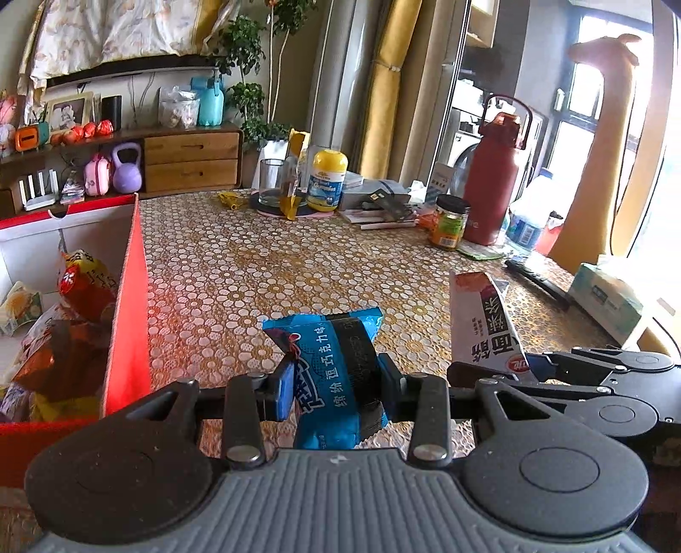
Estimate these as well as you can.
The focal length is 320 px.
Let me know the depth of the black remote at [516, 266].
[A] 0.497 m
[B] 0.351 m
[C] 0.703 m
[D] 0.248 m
[A]
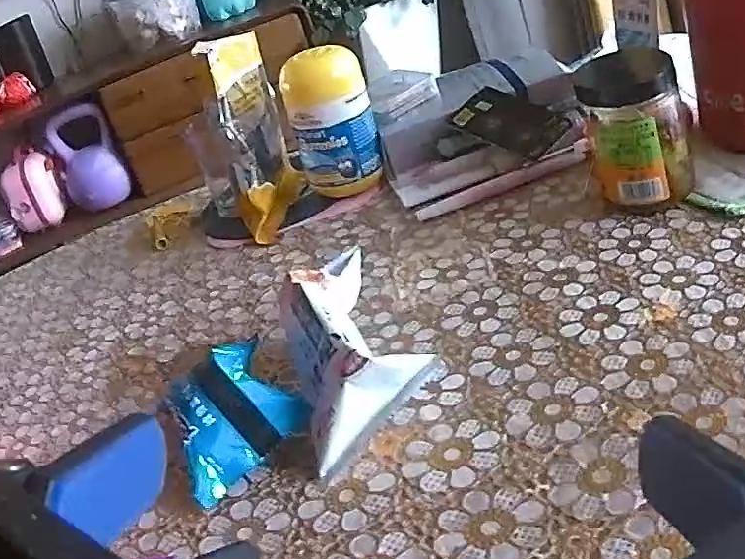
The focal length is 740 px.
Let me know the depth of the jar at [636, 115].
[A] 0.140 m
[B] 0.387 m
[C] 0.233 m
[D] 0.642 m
[B]
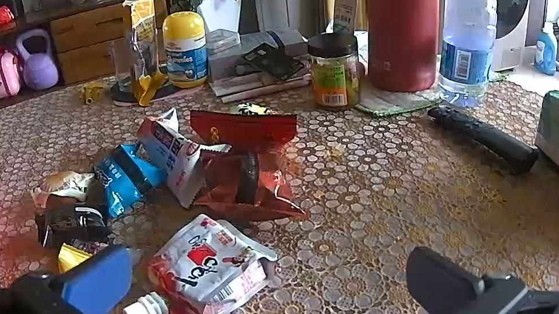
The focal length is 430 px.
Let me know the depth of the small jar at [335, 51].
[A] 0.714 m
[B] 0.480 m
[B]
